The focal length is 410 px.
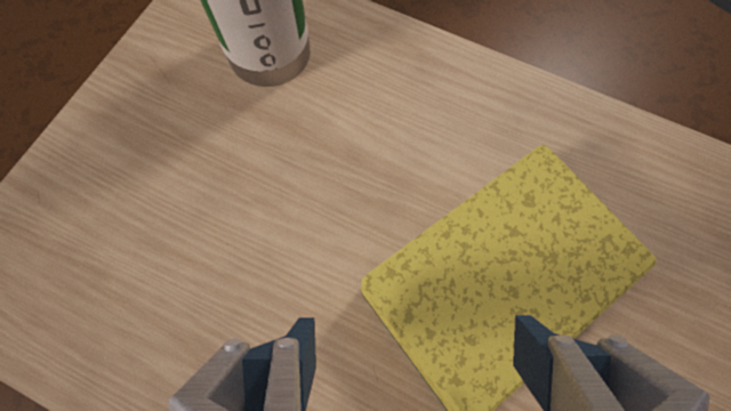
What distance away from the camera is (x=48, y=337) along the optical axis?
0.642 ft

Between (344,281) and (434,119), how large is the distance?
0.11 metres

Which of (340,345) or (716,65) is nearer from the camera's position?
(340,345)

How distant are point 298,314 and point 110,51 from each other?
196 millimetres

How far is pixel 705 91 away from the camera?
246 millimetres

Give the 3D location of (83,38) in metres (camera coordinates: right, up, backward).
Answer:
(-0.172, 0.102, -0.251)

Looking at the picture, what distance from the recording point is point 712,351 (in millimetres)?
199

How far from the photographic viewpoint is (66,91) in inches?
9.41

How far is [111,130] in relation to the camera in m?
0.23

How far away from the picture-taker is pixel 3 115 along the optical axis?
23.3 cm

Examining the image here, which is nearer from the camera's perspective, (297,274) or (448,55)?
(297,274)

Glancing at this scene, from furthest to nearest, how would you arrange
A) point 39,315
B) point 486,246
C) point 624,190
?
point 624,190
point 39,315
point 486,246

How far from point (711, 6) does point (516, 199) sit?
0.715 ft

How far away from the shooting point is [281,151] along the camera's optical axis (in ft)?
0.75

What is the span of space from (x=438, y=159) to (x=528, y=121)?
0.06 metres

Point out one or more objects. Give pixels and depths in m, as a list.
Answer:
- sponge (503, 274): 0.174 m

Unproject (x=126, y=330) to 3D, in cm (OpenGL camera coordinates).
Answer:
(-11.5, -6.0, -19.7)

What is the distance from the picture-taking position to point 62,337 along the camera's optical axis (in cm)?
19.6
